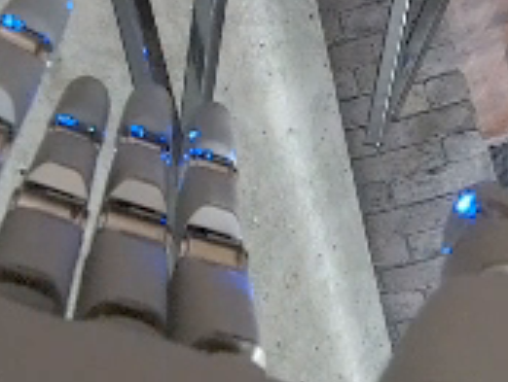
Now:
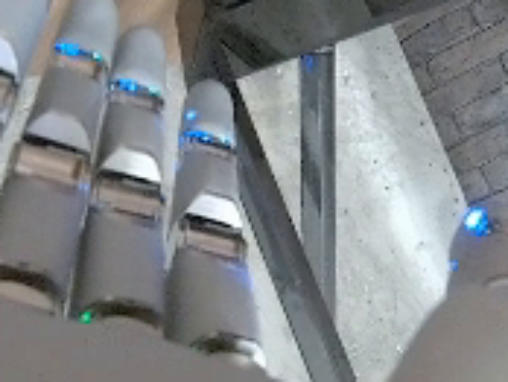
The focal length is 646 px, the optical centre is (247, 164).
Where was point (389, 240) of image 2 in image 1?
[263, 122]
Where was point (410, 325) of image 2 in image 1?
[269, 200]
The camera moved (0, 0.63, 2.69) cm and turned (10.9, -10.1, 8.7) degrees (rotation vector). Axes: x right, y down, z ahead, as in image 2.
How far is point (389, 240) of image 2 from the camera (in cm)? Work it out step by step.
Same point in image 1: (263, 122)
Lens distortion: small, but non-square pixels can throw off triangulation
Estimated depth ≈ 56.5 cm
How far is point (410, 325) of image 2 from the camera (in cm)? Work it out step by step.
Same point in image 1: (269, 200)
Lens distortion: small, but non-square pixels can throw off triangulation
Estimated depth ≈ 53.5 cm
